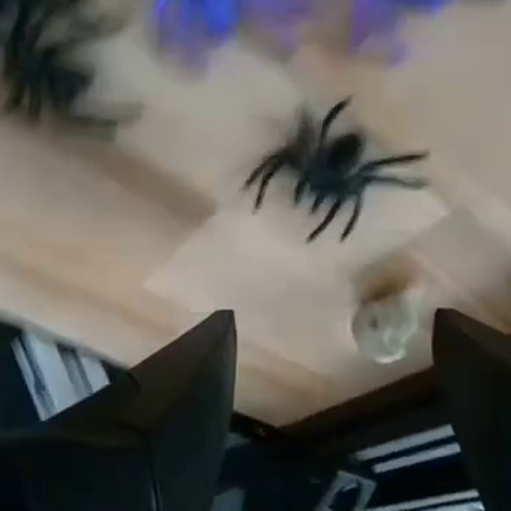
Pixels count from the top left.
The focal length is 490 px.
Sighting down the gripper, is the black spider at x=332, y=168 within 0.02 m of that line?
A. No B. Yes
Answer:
A.
